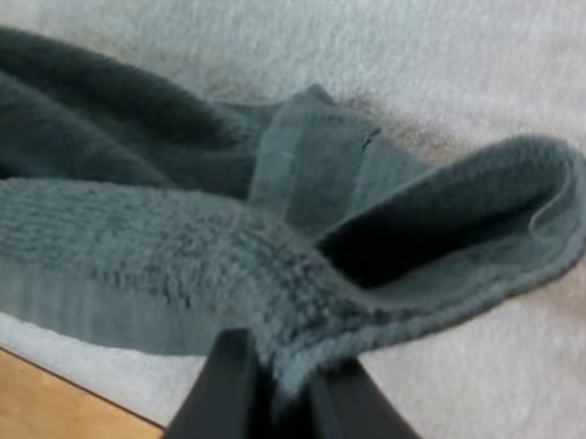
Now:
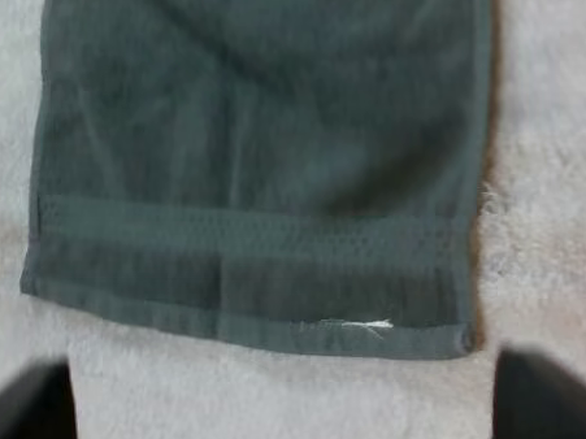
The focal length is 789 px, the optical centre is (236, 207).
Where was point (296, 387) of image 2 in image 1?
[407, 353]
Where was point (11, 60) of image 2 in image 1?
out of view
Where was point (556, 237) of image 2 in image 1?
out of view
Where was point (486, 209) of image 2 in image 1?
out of view
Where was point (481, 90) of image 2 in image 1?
out of view
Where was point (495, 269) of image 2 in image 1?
out of view
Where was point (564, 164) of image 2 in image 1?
out of view
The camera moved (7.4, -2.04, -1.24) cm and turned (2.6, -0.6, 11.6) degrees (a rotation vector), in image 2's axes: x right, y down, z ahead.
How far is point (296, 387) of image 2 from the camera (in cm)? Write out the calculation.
Match in image 1: (407, 353)
Lens distortion: small
Corrected for the turn = (407, 353) rotated by (-2.6, 0.6, -11.6) degrees = (447, 352)
Disparity in x = 447 - 296 = 151 px
Pixels from centre = 447 - 236 = 211 px
Depth = (focal length · move right - pixels from centre · move ahead) / disparity = (789 · 7.4 - 211 · (-1.24)) / 151 = (5838.6 - (-261.64)) / 151 = 6100.24 / 151 = 40.4 cm
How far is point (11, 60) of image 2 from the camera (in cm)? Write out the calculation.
Match in image 1: out of view, so can't triangulate
Estimated depth ≈ 53.8 cm
